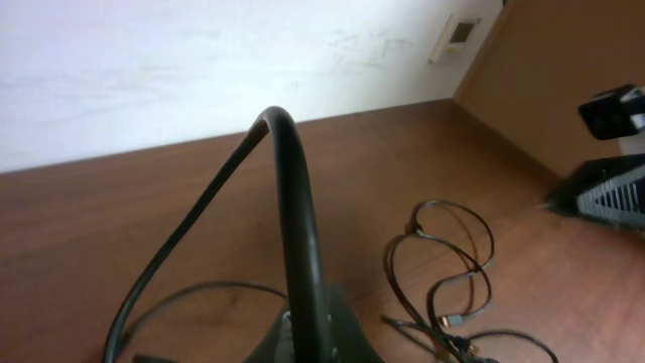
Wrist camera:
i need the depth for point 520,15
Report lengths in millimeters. Roughly 898 millimeters
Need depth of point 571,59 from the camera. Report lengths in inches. Roughly 32.5 inches
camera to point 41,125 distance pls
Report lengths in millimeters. Roughly 449 millimeters
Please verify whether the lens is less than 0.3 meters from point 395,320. No
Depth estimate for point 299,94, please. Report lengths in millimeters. Roughly 690 millimeters
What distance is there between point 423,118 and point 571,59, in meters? Roughly 0.386 meters
